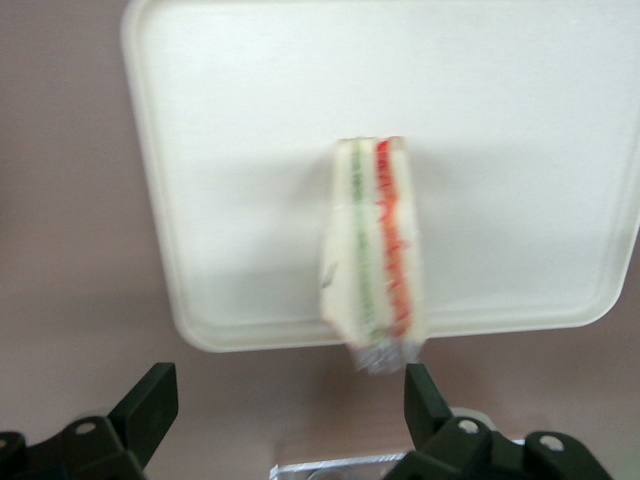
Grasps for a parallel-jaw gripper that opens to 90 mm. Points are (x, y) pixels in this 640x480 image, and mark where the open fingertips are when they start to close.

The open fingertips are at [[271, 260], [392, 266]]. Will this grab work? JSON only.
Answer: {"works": false, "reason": "finger_hits_object"}

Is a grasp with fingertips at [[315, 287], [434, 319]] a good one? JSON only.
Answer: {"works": true}

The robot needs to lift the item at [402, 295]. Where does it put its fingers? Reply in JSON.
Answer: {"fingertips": [[312, 299], [436, 302]]}

